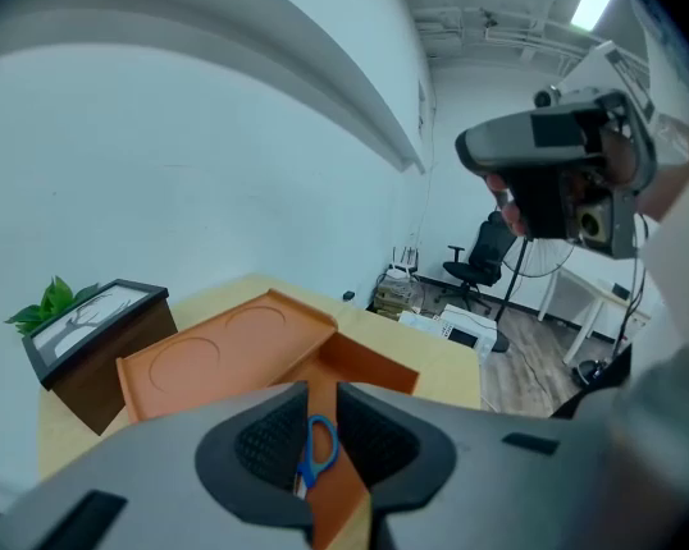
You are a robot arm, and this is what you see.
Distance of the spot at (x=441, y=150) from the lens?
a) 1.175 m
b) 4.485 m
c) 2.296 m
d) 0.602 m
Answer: c
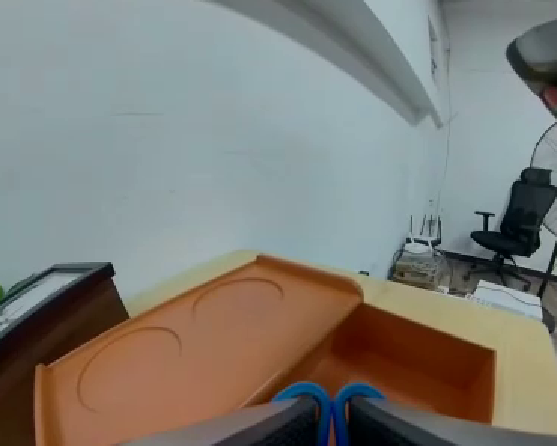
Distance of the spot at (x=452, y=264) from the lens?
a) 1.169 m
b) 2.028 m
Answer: b
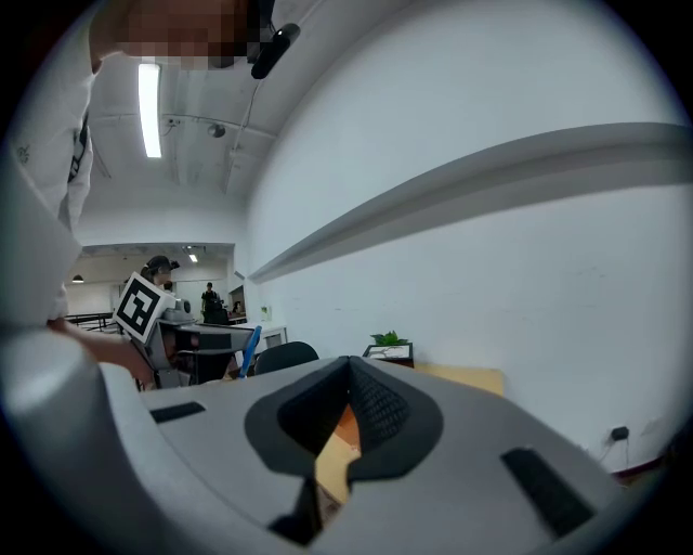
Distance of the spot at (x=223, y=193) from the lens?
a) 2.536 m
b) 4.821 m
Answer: a
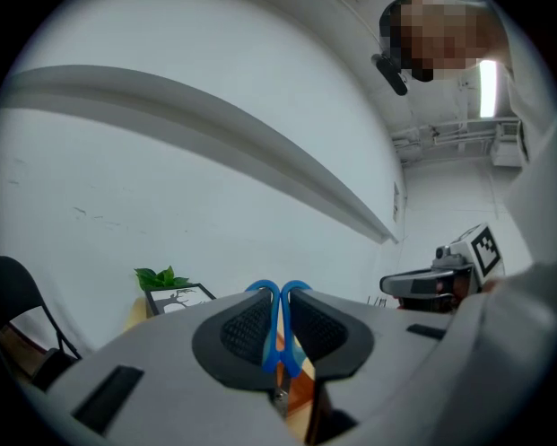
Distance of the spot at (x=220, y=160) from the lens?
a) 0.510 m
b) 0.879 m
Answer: a
